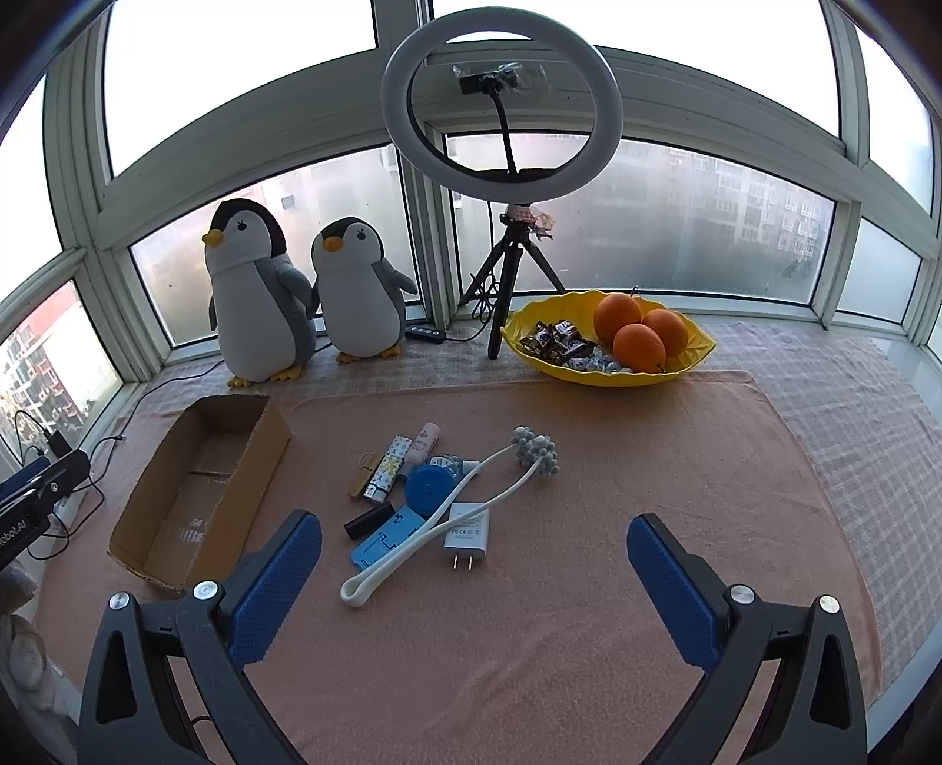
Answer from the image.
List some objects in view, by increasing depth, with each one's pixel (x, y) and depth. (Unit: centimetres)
white power adapter: [470, 538], 29.2 cm
black cylinder: [370, 521], 32.2 cm
light blue box: [405, 522], 32.4 cm
cardboard box: [188, 518], 33.1 cm
white neck massager: [537, 453], 33.4 cm
blue round container: [428, 486], 33.7 cm
pink tube: [421, 445], 37.9 cm
orange fruit: [637, 347], 41.8 cm
orange fruit: [668, 326], 43.5 cm
penguin plush toy: [261, 308], 46.2 cm
penguin plush toy: [358, 290], 46.8 cm
orange fruit: [616, 311], 47.1 cm
yellow bowl: [577, 308], 53.2 cm

